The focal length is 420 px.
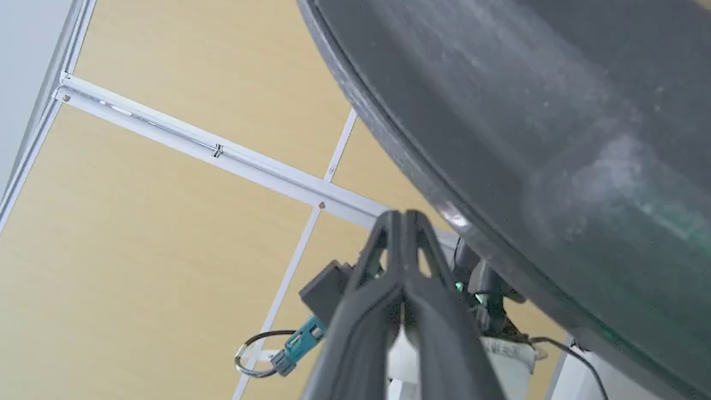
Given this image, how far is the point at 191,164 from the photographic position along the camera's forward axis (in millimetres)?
1074

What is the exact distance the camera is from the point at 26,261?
3.618 ft

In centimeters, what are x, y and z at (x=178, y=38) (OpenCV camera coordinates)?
(-42.3, -39.2, 105.2)

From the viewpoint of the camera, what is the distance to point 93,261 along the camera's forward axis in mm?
1093

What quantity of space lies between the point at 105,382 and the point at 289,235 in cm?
58.7

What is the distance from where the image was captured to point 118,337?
1.09 meters

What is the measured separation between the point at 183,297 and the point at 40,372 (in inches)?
16.09

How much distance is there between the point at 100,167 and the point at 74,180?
75 mm

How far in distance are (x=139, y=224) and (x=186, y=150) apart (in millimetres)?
219

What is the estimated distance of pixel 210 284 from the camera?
107.3 cm

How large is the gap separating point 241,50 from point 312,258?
52.7cm

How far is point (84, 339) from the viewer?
1092 mm

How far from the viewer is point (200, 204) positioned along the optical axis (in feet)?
3.53

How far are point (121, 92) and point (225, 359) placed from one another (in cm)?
70.1

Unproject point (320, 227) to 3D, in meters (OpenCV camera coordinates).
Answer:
(-0.077, 0.063, 0.991)

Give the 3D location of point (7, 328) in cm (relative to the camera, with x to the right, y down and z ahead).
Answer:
(-86.6, 32.1, 110.4)

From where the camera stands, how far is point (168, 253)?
1.08 metres

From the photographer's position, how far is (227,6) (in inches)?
40.83
